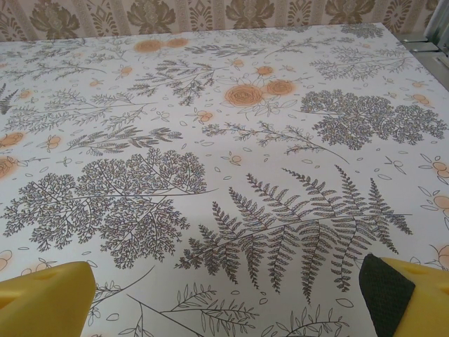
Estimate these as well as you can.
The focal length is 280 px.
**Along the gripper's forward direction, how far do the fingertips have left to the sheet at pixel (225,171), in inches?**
5.3 inches.

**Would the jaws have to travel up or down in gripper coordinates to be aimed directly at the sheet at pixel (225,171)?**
Down.

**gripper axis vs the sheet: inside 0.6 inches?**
Nope.

